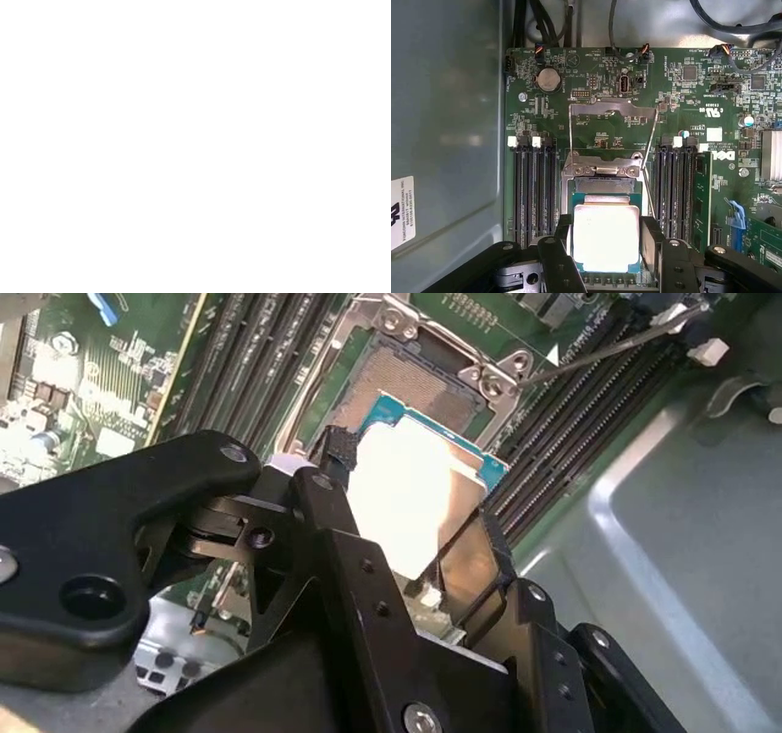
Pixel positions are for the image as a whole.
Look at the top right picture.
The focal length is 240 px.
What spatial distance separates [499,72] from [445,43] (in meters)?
0.08

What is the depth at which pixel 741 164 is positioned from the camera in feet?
0.68

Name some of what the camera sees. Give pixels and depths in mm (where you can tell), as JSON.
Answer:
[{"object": "cpu", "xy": [606, 222], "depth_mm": 150}, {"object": "metal cover", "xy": [612, 106]}]

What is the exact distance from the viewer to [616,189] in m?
0.21

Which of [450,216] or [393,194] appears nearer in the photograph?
[393,194]

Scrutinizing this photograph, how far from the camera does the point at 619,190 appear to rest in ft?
0.68

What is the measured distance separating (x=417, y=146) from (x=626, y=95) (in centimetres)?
15.7

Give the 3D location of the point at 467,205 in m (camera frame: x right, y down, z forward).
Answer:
(-0.080, 0.038, 0.161)

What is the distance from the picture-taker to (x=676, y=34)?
0.22 m

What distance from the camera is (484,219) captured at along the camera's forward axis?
18.5 cm

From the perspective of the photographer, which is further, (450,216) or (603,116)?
(603,116)

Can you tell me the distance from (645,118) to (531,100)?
0.10 m

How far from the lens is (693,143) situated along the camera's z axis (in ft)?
0.63

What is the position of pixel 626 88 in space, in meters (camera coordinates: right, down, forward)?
(0.032, -0.050, 0.201)

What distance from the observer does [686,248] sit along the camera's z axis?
0.10m

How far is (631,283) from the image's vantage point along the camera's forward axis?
214 mm

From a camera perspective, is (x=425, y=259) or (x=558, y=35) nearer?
(x=425, y=259)

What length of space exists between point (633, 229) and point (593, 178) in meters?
0.07
